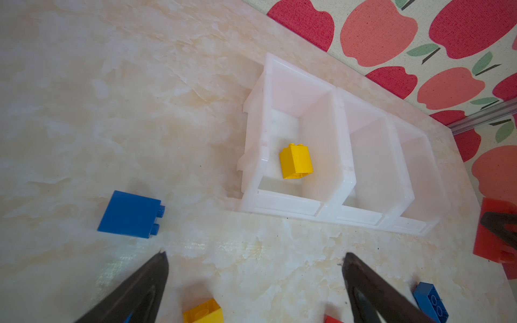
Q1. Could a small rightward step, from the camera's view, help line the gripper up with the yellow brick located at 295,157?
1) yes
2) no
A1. 1) yes

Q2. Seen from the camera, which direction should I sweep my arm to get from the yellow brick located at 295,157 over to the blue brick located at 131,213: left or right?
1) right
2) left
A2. 2) left

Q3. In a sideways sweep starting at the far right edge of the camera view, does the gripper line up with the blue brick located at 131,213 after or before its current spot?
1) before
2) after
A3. 2) after

